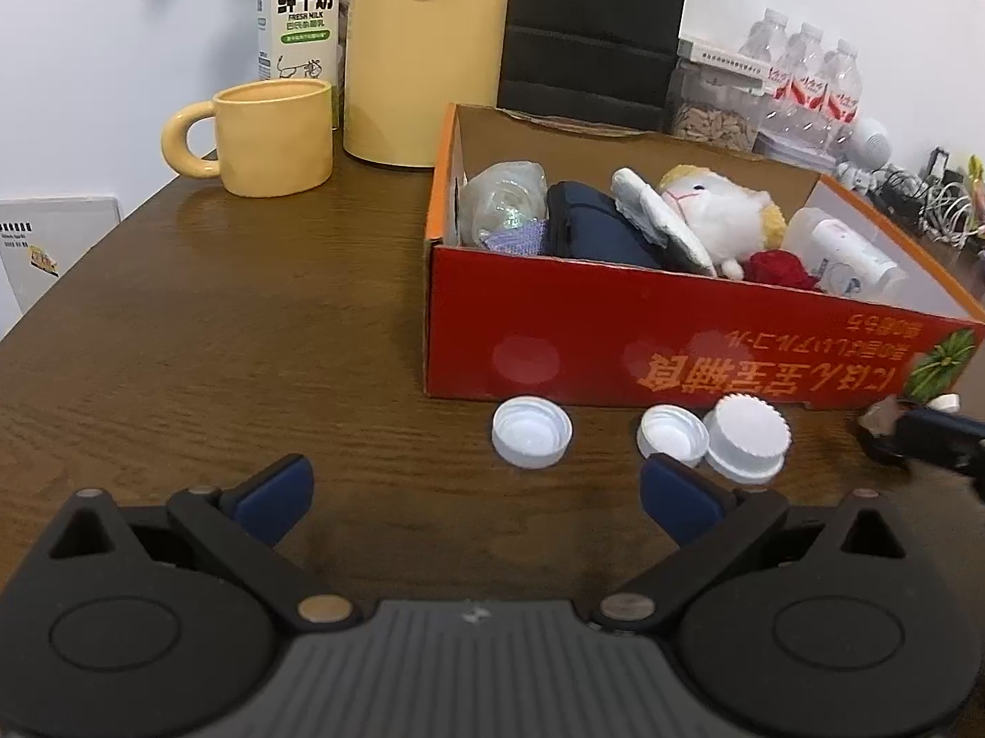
Input: If the yellow mug at <274, 146>'s image x-coordinate (increasing rightward) were mistakenly reported using the upturned cap at <531, 431>'s, would the value be too large or too small?
Output: too large
Input: Sliding the camera sideways to centre the red cardboard box at <655, 346>, which way should it move, right or left?
Output: right
Input: Turn the image a quarter turn counterclockwise. Which of the yellow thermos jug at <426, 28> or the white bottle at <848, 256> would then be further right?
Output: the white bottle
Input: In image coordinates where y increases downward, which object has the smaller y value: the dark pouch at <599, 229> or the upturned cap at <531, 431>?
Output: the dark pouch
Input: Does reaching the ribbed cap at <748, 438> with the camera take a longer move than reaching the yellow thermos jug at <426, 28>?
Output: no
Input: Does nudging the yellow thermos jug at <426, 28> on its right side, as the camera sees it, move it farther or closer, relative to the plush toy at <724, 211>?
Output: farther
